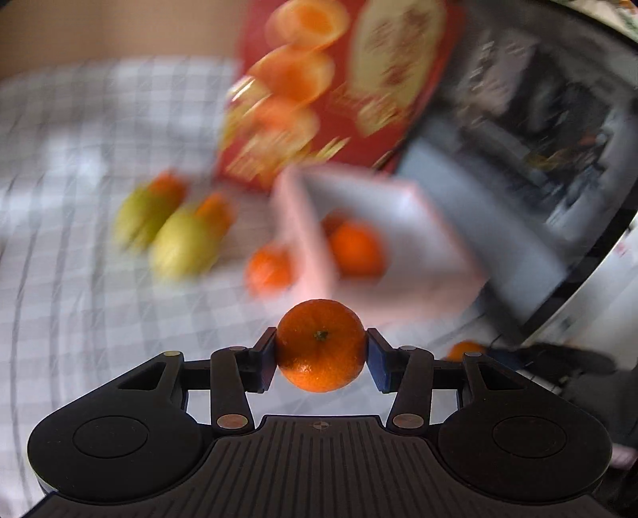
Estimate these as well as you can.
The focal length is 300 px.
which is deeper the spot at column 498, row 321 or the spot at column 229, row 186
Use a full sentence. When the spot at column 498, row 321 and the spot at column 229, row 186 are compared by camera distance, the farther is the spot at column 229, row 186.
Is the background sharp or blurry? It's blurry.
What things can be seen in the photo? A black gripper, orange citrus fruits, two yellow-green fruits, a pink box, a red package with orange fruit pictures and a checked cloth.
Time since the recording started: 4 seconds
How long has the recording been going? 4 seconds.
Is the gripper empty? No, it isn't.
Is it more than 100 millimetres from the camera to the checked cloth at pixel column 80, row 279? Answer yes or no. yes
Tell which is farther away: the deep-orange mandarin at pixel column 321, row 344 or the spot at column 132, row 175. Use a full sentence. Comparing how far the deep-orange mandarin at pixel column 321, row 344 and the spot at column 132, row 175 are from the camera, the farther is the spot at column 132, row 175.
